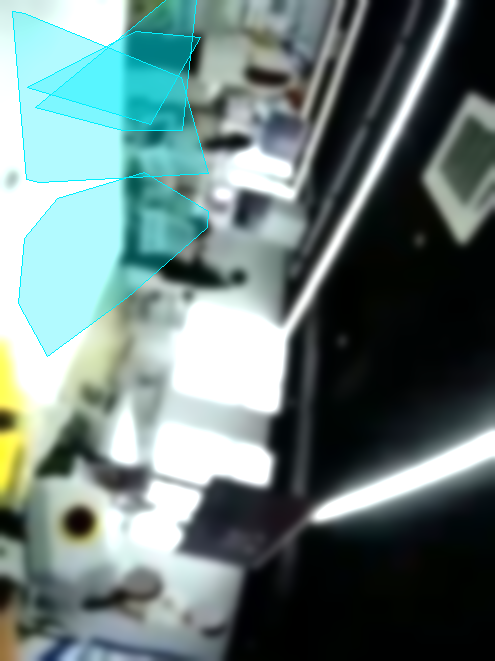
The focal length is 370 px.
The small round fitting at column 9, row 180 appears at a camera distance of 50 cm.
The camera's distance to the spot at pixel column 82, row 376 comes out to 321 cm.
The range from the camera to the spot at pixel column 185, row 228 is 297 cm.
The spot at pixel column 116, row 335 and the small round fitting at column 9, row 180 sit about 395 cm from each other.
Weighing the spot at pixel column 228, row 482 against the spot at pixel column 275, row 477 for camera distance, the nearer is the spot at pixel column 228, row 482.
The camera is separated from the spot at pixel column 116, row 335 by 426 cm.
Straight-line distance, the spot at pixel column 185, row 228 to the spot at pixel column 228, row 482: 245 cm.
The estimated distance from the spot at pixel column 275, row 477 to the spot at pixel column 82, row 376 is 297 cm.
